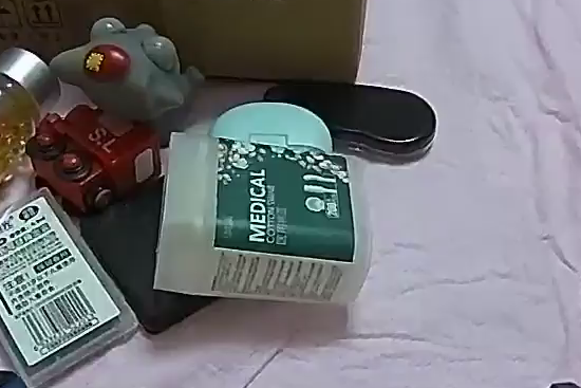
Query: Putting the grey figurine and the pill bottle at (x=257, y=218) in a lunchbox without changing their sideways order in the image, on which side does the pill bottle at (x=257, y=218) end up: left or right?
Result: Right
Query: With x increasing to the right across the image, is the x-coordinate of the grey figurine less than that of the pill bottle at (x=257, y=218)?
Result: Yes
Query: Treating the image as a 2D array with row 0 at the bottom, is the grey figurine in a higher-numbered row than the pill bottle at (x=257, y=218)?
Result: Yes
